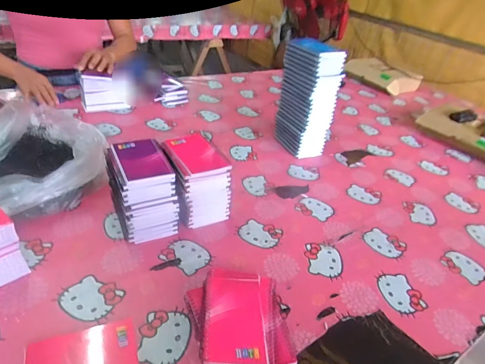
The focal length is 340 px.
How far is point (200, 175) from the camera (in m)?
0.620
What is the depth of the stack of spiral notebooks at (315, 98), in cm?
90.3
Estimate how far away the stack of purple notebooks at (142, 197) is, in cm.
62.7
